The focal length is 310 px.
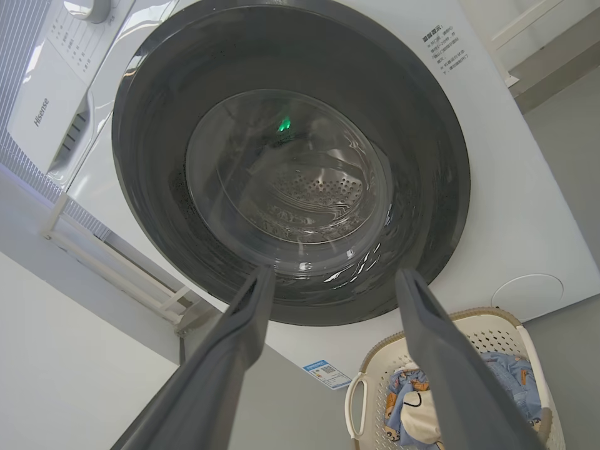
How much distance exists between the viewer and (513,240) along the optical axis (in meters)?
0.399

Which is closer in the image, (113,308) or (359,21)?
(359,21)

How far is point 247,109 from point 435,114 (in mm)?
228

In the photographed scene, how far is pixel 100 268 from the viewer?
66.21 inches

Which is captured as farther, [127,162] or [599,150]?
[599,150]

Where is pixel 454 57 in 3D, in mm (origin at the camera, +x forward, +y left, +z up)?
(294, -157, 171)

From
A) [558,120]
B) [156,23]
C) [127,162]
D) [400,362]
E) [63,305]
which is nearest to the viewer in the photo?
[156,23]

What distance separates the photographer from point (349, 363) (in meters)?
0.637

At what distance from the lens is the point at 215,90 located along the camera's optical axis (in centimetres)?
35.7

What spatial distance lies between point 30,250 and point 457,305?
1746mm

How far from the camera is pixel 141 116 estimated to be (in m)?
0.372

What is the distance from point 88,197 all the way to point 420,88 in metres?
0.504

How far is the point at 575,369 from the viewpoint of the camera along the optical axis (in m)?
0.406

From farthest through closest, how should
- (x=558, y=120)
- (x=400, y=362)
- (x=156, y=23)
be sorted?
(x=558, y=120)
(x=400, y=362)
(x=156, y=23)

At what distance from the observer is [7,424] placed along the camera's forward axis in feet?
4.428

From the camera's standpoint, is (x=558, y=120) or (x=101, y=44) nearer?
(x=101, y=44)

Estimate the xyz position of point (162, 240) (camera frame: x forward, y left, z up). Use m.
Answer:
(0.489, 0.214, -0.025)

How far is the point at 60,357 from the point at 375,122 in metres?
1.725

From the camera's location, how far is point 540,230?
0.382 m

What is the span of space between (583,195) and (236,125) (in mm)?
721

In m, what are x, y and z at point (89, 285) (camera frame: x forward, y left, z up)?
(1.554, 1.041, -0.301)

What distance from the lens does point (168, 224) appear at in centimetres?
48.0

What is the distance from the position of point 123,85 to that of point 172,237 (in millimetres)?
226
